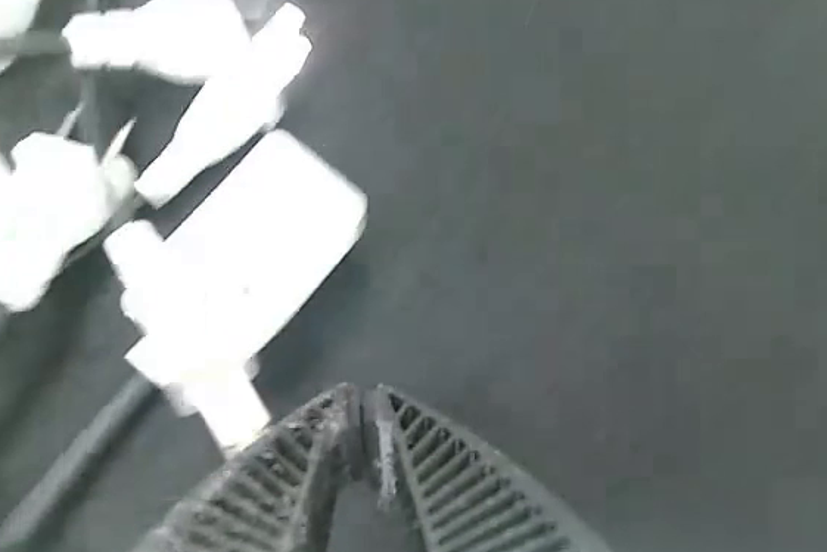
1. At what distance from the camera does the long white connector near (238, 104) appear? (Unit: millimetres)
159 mm
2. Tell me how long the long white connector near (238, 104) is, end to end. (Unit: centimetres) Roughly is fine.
6 cm
